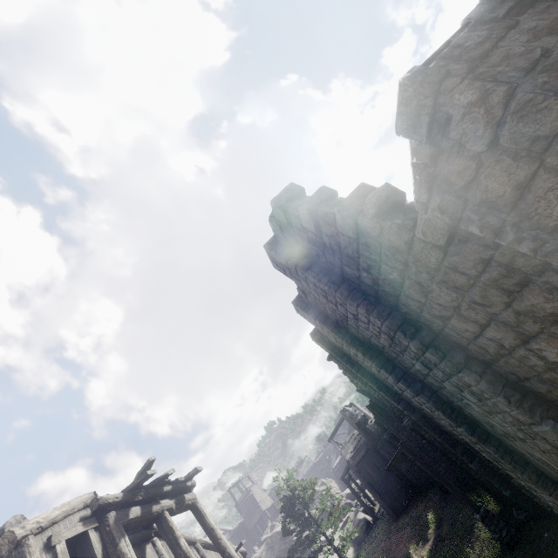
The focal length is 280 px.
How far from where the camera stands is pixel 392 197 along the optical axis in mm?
4184

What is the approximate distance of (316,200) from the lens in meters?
5.63

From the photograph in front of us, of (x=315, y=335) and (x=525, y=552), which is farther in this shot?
(x=315, y=335)

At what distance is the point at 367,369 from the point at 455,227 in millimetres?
12000

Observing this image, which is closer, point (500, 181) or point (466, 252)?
point (500, 181)

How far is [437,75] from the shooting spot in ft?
6.53

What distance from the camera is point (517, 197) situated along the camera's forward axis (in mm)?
2180

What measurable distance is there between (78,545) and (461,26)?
11791 mm

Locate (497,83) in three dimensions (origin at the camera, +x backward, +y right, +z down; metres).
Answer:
(-1.84, 1.44, -1.29)

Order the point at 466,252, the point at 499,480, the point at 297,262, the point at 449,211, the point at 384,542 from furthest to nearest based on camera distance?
the point at 384,542, the point at 499,480, the point at 297,262, the point at 466,252, the point at 449,211

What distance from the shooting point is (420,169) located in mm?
2600

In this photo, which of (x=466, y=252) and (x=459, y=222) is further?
(x=466, y=252)

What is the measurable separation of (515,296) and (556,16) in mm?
2753

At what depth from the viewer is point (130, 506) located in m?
9.04

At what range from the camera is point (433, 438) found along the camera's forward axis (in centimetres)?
1302

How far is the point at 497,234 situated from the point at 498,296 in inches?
63.3

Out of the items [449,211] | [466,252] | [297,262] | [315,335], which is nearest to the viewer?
[449,211]

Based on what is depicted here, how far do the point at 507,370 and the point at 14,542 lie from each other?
1025 cm

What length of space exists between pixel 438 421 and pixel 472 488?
8.42m

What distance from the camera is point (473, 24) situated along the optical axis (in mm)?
2236

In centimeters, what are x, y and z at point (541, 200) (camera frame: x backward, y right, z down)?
(-207, 195, -59)

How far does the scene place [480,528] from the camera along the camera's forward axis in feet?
42.8

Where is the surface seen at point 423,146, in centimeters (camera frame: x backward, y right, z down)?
(-240, 124, -115)
